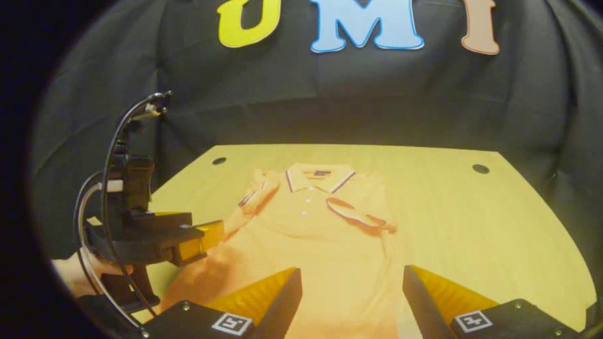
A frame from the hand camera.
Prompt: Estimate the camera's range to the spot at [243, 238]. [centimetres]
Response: 35.1 centimetres

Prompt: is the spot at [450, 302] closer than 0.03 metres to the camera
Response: no

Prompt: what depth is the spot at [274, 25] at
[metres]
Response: 0.559 metres

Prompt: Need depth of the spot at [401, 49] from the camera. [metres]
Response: 0.490 metres

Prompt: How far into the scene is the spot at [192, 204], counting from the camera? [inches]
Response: 18.4 inches

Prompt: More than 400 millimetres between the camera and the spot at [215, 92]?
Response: yes

